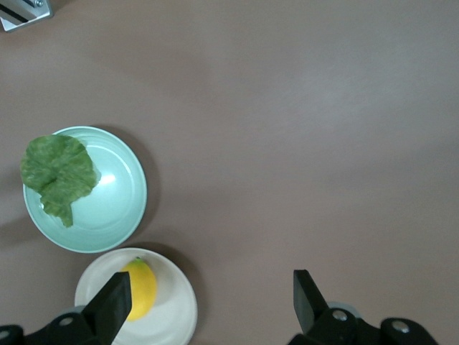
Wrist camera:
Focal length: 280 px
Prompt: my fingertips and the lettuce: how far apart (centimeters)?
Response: 37.4 cm

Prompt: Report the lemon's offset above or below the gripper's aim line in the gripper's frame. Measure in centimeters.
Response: down 12.6 cm

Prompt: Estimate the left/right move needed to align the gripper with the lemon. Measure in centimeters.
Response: left 12.2 cm

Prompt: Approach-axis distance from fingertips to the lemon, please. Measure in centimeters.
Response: 24.4 cm

